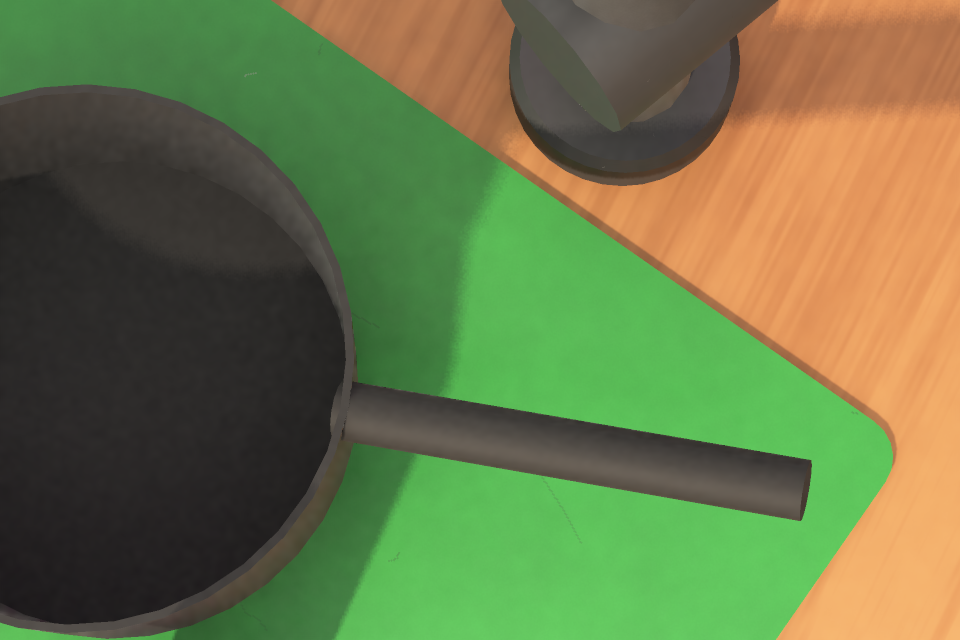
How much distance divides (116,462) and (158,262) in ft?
0.268

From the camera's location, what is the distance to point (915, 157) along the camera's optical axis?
121.5 cm

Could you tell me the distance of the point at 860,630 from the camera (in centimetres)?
118.7

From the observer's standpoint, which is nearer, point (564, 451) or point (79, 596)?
point (564, 451)

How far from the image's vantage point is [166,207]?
1.206 m

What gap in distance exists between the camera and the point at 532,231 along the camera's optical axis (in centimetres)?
120.8

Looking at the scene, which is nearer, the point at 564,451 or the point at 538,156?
the point at 564,451

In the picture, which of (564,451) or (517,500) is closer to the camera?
(564,451)

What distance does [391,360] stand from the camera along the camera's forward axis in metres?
1.201

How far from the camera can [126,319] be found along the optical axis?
119.9 cm

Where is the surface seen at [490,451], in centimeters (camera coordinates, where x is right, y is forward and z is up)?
(0.4, 107.2, -4.7)

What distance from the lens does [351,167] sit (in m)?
1.212

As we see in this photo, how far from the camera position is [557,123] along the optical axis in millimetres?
1182

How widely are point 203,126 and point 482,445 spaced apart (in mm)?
159

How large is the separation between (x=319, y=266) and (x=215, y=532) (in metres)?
0.113

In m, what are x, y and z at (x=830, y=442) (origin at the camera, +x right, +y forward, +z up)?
(0.139, 1.195, -0.049)

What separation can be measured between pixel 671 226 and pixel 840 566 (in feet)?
0.498

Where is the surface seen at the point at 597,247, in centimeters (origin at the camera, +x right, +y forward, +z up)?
(4.7, 120.7, 2.9)

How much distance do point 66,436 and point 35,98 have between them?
0.156 metres

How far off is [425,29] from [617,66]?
0.608ft

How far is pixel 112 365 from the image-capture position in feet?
3.925
